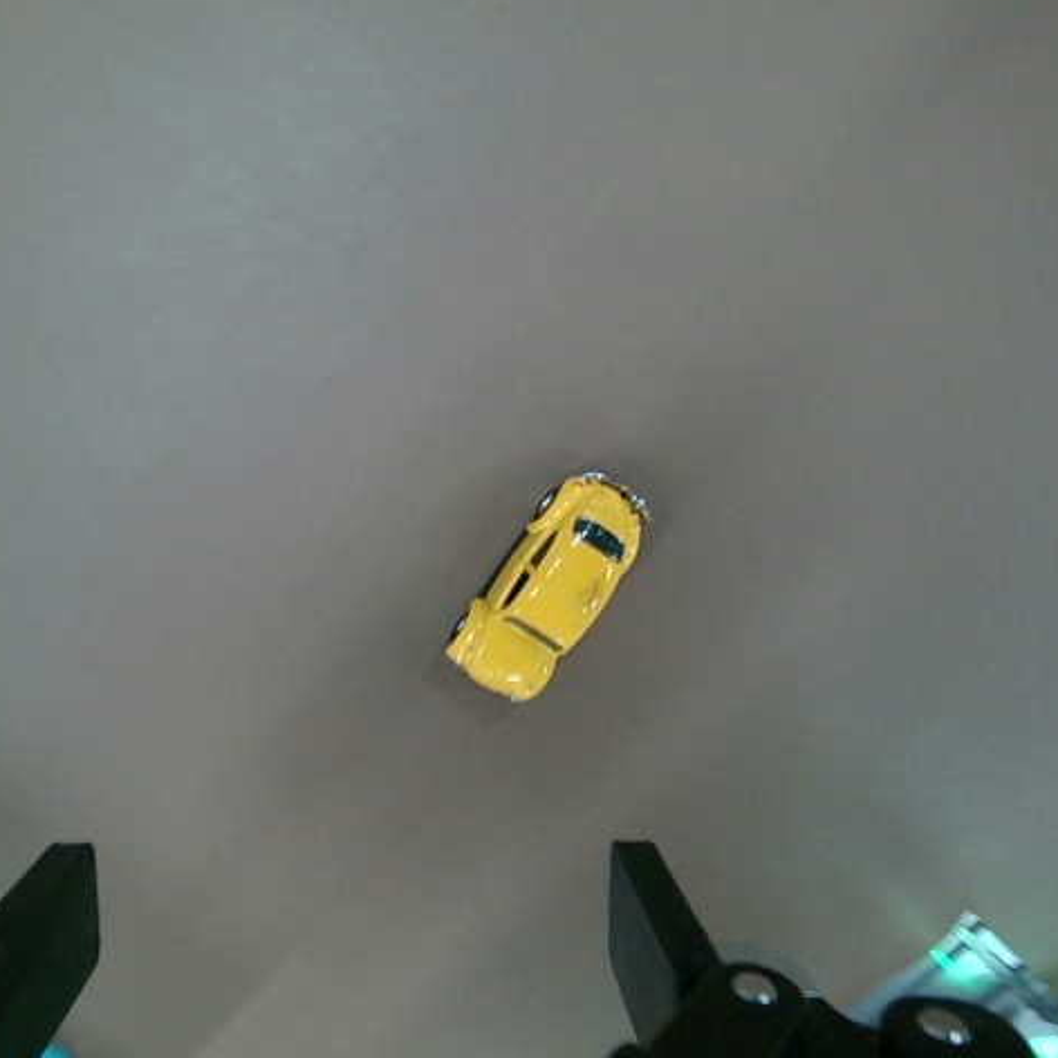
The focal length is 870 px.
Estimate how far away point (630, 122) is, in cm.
35.7
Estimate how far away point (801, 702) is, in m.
0.421
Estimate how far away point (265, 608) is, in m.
0.396
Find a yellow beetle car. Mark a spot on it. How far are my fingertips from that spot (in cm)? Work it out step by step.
Where the fingertips would meet: pixel (355, 858), depth ≈ 16.4 cm
Yellow beetle car: pixel (554, 581), depth ≈ 36.6 cm
Forward = object depth - fingertip depth = 36.6 - 16.4 = 20.2 cm
Right of the fingertips ≈ 7.1 cm
Down from the fingertips ≈ -4.0 cm
Straight-line distance = √(forward² + right² + down²) = √(20.2² + 7.1² + (-4.0)²) = 21.8 cm
